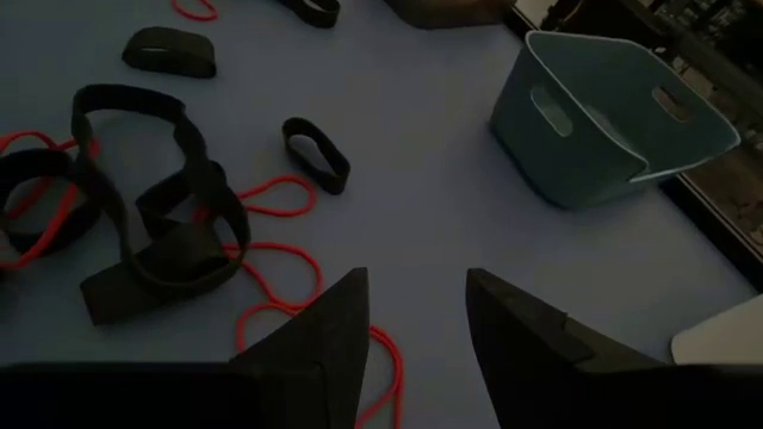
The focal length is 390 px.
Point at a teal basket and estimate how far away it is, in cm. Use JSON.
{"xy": [628, 119], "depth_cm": 41.8}
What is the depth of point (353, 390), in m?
0.080
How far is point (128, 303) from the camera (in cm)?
16.2
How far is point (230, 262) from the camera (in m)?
0.173
